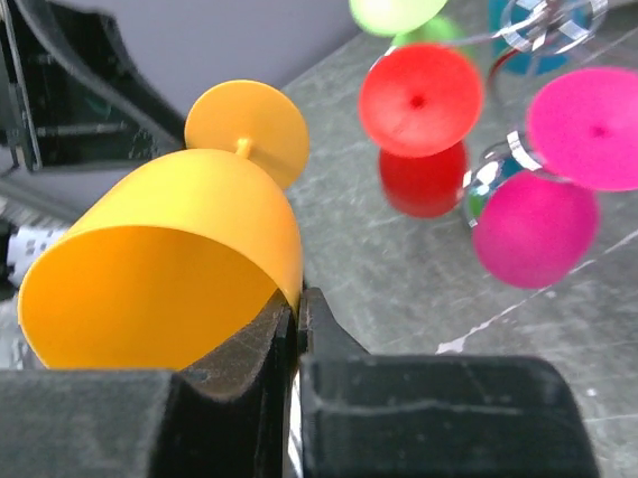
### What distance is the point at (x=280, y=316) from the camera at?
Approx. 4.5 inches

### From where the camera stands, is the point at (x=57, y=317) or the point at (x=158, y=265) closer?
The point at (x=57, y=317)

### Looking at this photo, what's the depth of the point at (x=573, y=197)?
Approx. 11.0 inches

